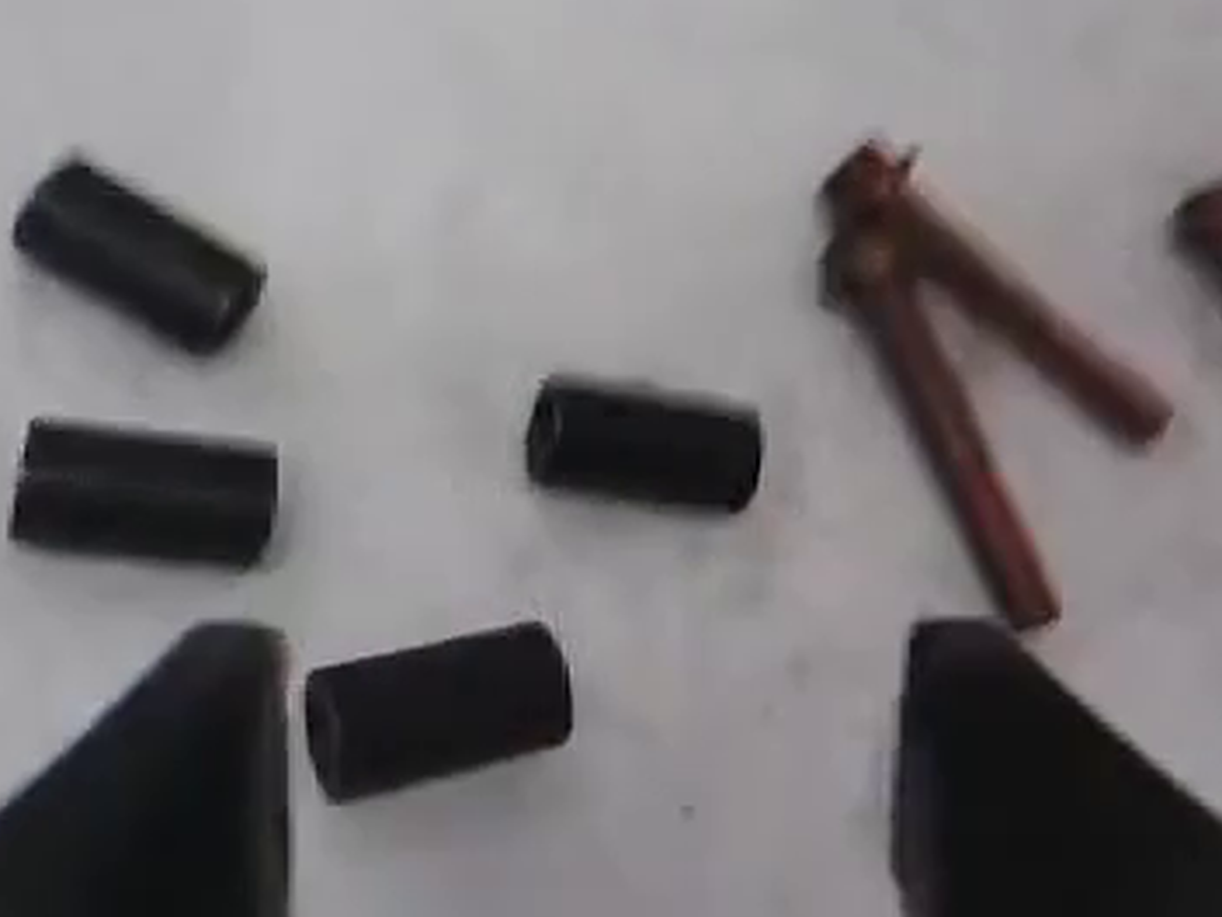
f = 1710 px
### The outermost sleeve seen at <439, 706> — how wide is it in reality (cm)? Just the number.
1.8

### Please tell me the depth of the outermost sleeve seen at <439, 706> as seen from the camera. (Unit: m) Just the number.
0.226

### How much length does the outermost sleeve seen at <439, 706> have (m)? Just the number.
0.035

